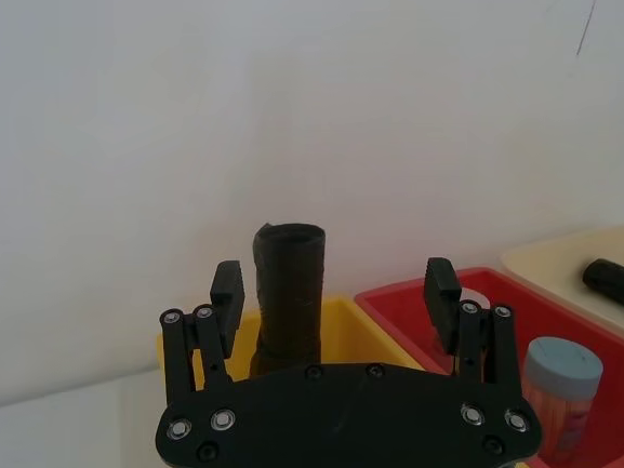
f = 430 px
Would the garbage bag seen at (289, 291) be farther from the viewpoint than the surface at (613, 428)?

no

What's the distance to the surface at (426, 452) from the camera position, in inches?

3.8 inches

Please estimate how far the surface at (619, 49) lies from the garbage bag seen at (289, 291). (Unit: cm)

53.0 centimetres

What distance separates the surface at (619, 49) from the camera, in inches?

20.4 inches

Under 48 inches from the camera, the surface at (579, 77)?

yes

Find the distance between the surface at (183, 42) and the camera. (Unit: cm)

32.8 centimetres

